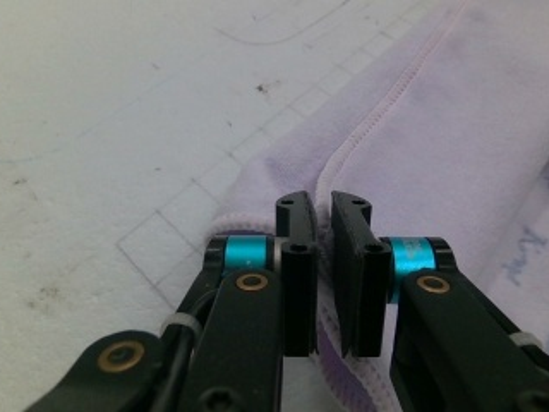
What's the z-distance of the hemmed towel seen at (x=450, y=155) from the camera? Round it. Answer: About 16 centimetres
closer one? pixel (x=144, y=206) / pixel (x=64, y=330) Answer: Pixel (x=64, y=330)
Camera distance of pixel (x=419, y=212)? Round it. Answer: About 14 centimetres
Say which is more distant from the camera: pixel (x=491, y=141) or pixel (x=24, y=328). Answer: Pixel (x=491, y=141)
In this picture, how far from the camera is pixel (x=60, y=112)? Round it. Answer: About 18 centimetres
